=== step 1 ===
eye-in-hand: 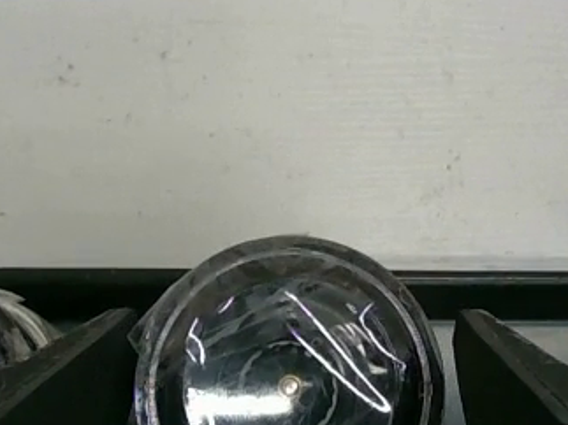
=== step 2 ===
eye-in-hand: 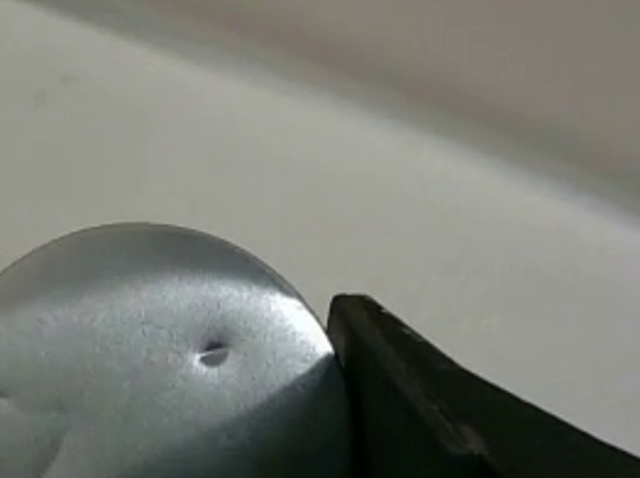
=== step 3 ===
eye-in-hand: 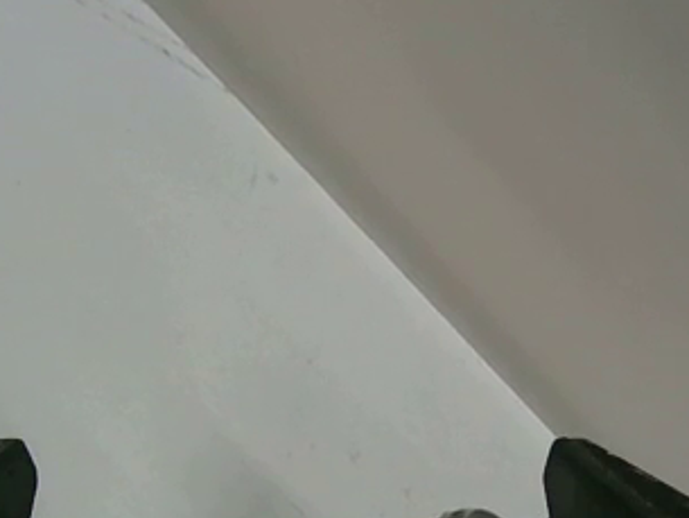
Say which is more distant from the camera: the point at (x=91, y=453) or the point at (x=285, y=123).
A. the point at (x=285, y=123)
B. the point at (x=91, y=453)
A

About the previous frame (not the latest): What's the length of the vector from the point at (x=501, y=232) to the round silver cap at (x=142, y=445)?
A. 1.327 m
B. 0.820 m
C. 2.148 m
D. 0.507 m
D

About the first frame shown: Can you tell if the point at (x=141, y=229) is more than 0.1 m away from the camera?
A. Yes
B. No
A

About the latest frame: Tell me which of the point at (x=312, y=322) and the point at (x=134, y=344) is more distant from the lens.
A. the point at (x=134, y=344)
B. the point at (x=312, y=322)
B

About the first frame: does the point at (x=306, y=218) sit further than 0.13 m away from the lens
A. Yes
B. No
A

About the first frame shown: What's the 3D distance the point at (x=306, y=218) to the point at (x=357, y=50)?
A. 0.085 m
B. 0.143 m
A

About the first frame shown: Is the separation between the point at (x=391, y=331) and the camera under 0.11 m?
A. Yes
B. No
B

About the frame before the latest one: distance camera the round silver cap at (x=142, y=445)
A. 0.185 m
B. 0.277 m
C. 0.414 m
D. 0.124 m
D

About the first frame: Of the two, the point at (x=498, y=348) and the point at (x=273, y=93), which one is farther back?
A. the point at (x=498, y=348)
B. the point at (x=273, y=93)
B

